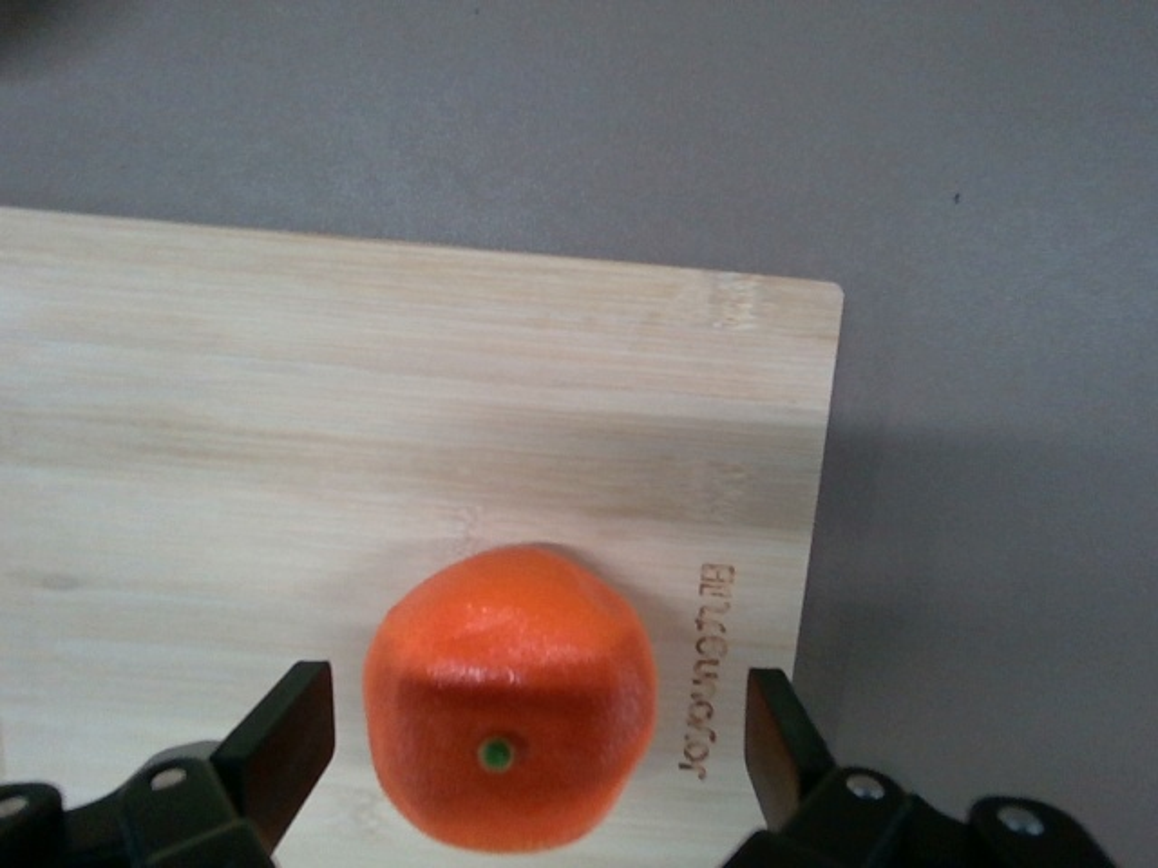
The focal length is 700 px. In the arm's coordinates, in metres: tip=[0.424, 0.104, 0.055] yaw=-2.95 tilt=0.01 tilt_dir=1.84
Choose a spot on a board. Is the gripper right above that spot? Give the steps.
Board: pixel (263, 429)
Where the gripper would land: (540, 706)
Error right in the picture ≈ -0.083 m
Error up in the picture ≈ 0.063 m
Picture right, in the arm's axes = (cos(yaw), sin(yaw)) = (cos(-2.95), sin(-2.95)) = (-0.982, -0.190)
Picture up, in the arm's axes = (-sin(yaw), cos(yaw)) = (0.190, -0.982)
Move = error right × picture right + error up × picture up = -0.083 × (-0.982, -0.190) + 0.063 × (0.190, -0.982) = (0.093, -0.046) m
Target = tip + move = (0.424, 0.104) + (0.093, -0.046) = (0.517, 0.058) m
Length of the move = √(0.093² + (-0.046)²) = 0.104 m
Lined up (within 0.02 m)? 0.104 ≥ 0.02, so no
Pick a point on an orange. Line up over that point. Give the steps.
Orange: pixel (509, 679)
Where the gripper would land: (540, 706)
Error right in the picture ≈ -0.007 m
Error up in the picture ≈ 0.010 m
Picture right, in the arm's axes = (cos(yaw), sin(yaw)) = (cos(-2.95), sin(-2.95)) = (-0.982, -0.190)
Picture up, in the arm's axes = (-sin(yaw), cos(yaw)) = (0.190, -0.982)
Move = error right × picture right + error up × picture up = -0.007 × (-0.982, -0.190) + 0.010 × (0.190, -0.982) = (0.009, -0.008) m
Target = tip + move = (0.424, 0.104) + (0.009, -0.008) = (0.433, 0.096) m
Length of the move = √(0.009² + (-0.008)²) = 0.012 m
Lined up to begin with (within 0.02 m)? 0.012 < 0.02, so yes
